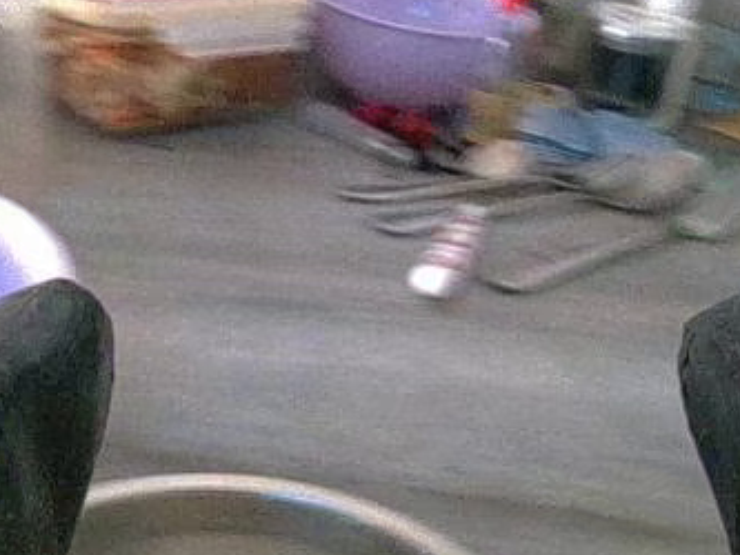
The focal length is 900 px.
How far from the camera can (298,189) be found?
1.328 ft

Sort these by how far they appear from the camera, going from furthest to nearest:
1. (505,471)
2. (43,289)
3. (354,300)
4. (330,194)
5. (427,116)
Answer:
(427,116), (330,194), (354,300), (505,471), (43,289)

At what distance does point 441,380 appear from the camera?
0.934ft

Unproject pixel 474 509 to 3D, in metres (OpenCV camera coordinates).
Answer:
(0.027, 0.060, 0.233)

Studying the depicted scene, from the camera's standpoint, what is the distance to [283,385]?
27.0cm

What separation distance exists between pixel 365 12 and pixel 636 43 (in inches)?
6.35

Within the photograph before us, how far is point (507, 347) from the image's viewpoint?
30.9 centimetres

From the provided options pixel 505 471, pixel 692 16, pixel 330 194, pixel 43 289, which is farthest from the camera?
pixel 692 16

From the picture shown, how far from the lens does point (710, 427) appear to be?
0.313 ft

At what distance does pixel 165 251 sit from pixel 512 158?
0.198 meters

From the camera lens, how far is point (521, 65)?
1.614ft

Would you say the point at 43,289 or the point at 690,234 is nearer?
the point at 43,289

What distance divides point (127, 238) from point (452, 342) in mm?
131

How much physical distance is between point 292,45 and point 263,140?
49 mm

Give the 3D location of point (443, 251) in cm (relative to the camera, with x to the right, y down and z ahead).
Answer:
(2.8, -1.0, 35.5)

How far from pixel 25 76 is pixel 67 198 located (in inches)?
2.06

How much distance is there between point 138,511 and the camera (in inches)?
6.89

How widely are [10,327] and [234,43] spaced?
35.7 centimetres

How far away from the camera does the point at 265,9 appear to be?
0.435 metres

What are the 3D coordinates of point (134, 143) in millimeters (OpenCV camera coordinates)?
(-114, -65, 427)

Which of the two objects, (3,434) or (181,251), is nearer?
(3,434)

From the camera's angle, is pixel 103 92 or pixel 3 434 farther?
pixel 103 92

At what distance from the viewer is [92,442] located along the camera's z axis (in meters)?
0.095
